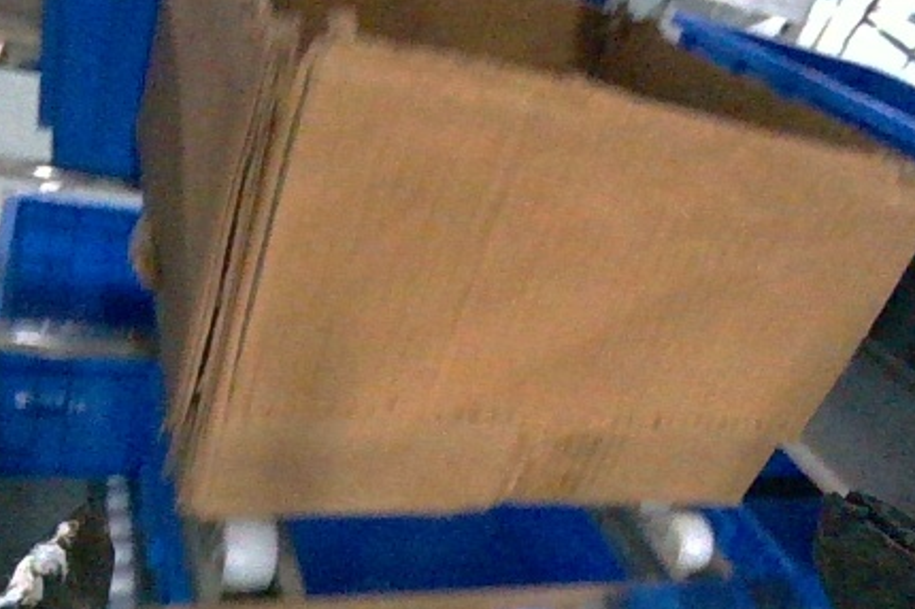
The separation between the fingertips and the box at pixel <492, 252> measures 22 centimeters.
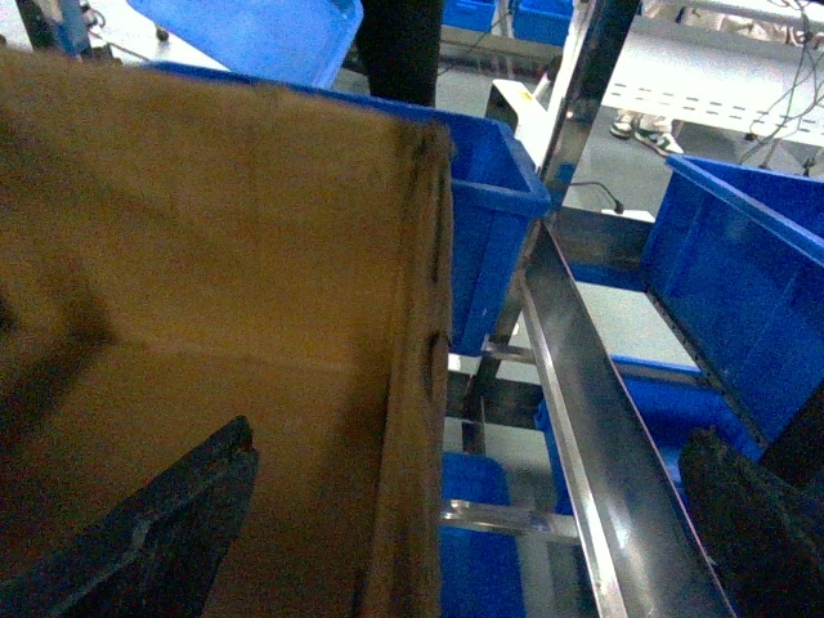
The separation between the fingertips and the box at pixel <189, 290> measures 31 centimeters.
